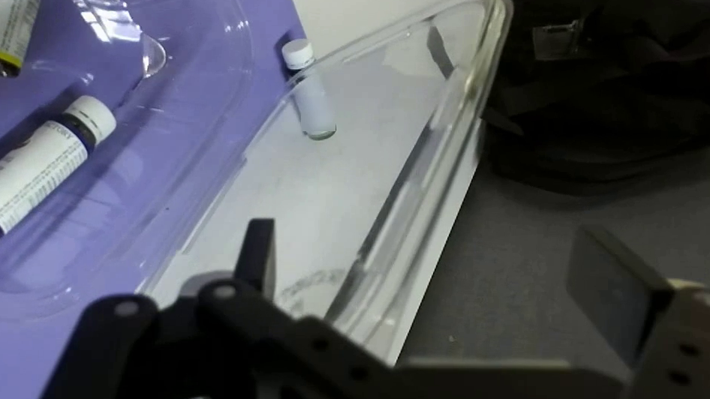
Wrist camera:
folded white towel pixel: Not in this picture.
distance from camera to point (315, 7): 44.0 centimeters.
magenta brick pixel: Not in the image.
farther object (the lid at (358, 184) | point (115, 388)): The lid at (358, 184).
